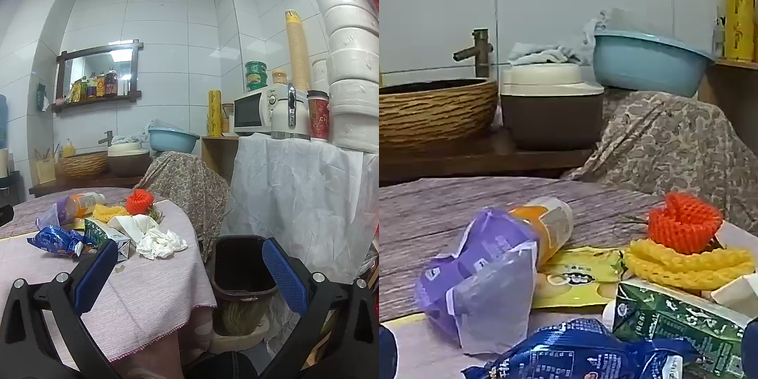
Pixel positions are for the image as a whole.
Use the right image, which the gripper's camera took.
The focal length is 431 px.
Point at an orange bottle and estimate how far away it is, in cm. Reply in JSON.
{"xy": [546, 221], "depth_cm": 41.1}
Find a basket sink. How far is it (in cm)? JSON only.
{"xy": [424, 109], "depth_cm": 89.7}
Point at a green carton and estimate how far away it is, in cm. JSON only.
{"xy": [680, 326], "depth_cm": 28.7}
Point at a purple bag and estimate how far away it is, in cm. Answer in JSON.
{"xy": [483, 284], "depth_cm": 29.4}
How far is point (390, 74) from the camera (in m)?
1.233
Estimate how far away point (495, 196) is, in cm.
65.0
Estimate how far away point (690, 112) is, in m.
0.975
